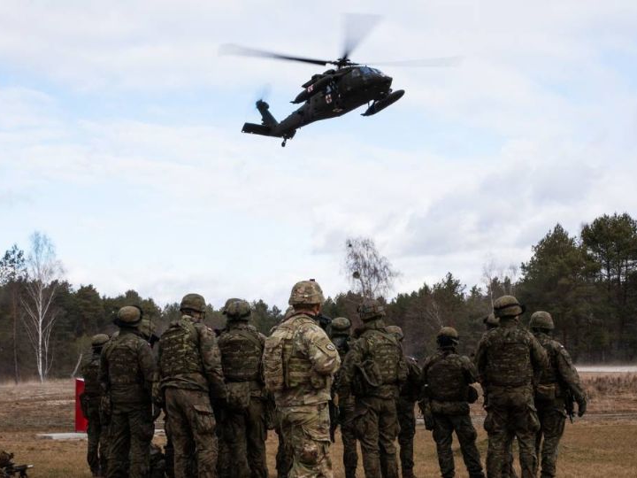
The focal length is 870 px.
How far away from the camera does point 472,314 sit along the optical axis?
73089 mm

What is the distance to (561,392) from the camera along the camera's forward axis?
38.9 ft

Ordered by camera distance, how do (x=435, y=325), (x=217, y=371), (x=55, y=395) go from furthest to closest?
(x=435, y=325) → (x=55, y=395) → (x=217, y=371)

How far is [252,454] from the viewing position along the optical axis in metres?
11.6

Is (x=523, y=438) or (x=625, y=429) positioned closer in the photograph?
(x=523, y=438)

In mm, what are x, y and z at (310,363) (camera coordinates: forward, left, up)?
(7844, 66, -1114)

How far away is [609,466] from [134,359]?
27.5 ft

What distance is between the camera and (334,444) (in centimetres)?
1893

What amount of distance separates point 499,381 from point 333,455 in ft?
22.3

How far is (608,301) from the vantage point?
6959 centimetres

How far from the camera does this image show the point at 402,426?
13.3 meters

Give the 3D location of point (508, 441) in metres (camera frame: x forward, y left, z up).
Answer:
(11.02, -2.41, -2.57)

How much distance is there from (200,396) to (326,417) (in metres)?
2.83

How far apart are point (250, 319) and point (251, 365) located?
0.88m

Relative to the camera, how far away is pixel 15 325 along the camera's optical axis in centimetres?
7244

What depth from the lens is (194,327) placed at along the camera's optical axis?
1044 centimetres

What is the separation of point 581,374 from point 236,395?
137 ft

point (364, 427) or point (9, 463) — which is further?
point (9, 463)

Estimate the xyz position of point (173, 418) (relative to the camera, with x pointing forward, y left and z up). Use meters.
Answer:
(10.41, 1.71, -2.12)

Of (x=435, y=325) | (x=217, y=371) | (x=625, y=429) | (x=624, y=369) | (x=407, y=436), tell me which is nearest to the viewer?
(x=217, y=371)

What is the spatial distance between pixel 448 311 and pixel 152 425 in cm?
6404

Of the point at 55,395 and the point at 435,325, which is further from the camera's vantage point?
the point at 435,325

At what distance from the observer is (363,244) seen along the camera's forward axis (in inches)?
2792
